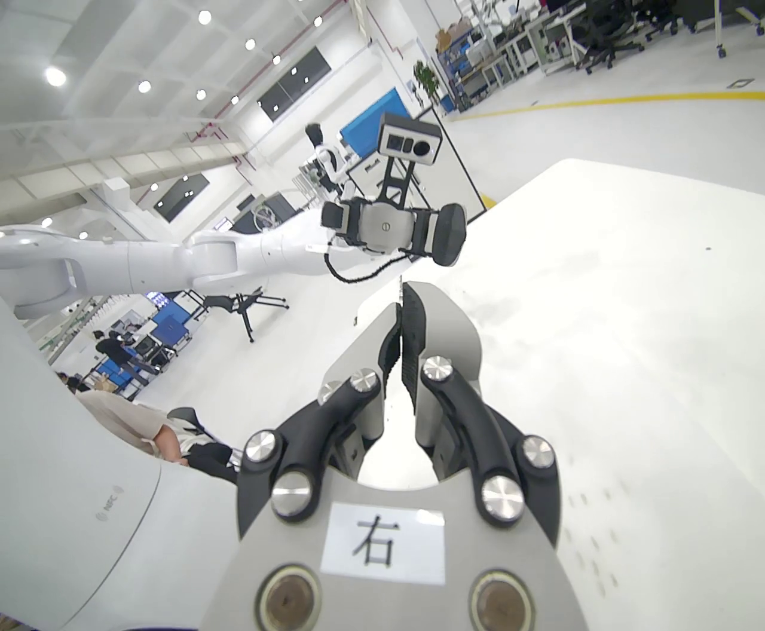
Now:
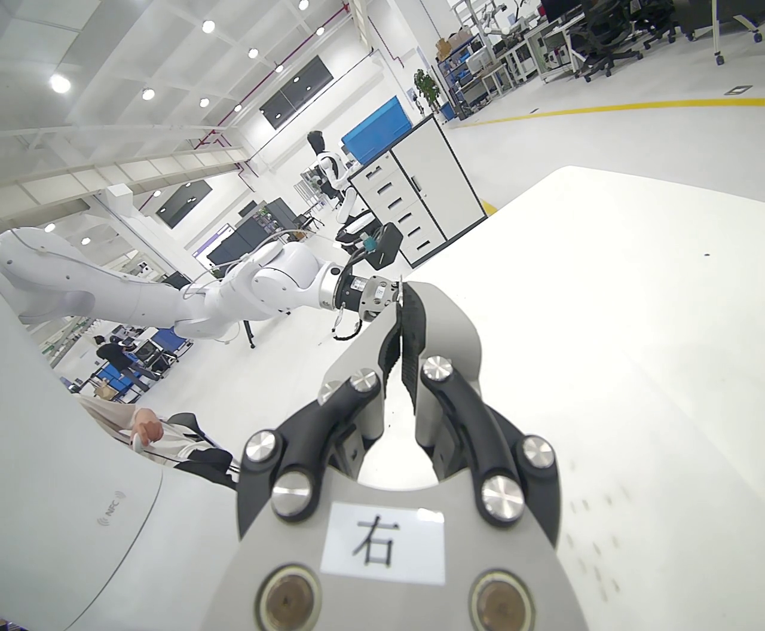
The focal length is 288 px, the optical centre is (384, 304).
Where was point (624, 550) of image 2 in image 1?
[622, 544]
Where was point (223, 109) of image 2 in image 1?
[220, 101]
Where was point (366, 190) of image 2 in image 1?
[364, 184]
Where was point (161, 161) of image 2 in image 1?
[158, 154]
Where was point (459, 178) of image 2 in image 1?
[458, 171]
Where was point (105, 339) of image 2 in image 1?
[104, 334]
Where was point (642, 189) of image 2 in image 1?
[643, 182]
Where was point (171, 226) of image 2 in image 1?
[168, 220]
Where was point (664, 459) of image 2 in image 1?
[663, 453]
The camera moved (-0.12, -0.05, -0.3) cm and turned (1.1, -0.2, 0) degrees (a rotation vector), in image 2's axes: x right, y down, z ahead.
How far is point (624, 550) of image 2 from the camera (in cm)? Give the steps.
In image 1: (622, 544)
Lens distortion: too large to triangulate
Estimated depth ≈ 17.3 cm
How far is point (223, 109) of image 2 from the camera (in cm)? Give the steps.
In image 1: (220, 101)
Lens distortion: too large to triangulate
Estimated depth ≈ 588.8 cm
